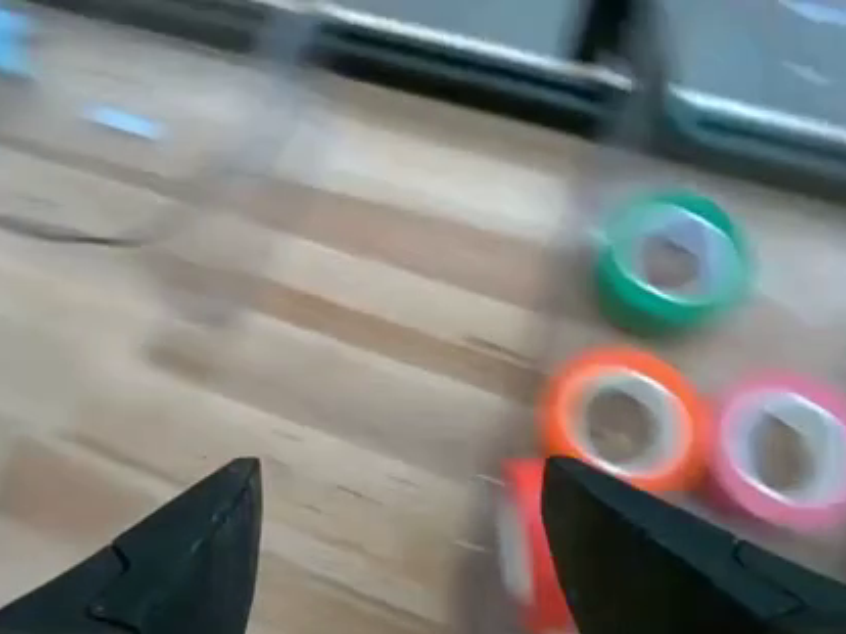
Operator: Is the green roll near (675, 256)'s center x pixel coordinate less than the pink roll near (816, 502)'s?
Robot: Yes
Operator: Which has fewer pixel columns between it and the image's left edge: the green roll near (675, 256) or the pink roll near (816, 502)?
Robot: The green roll
Operator: If this image were rotated 180 degrees, which side of the orange tape roll near (620, 389) would the gripper be on, left or right?
Robot: Right
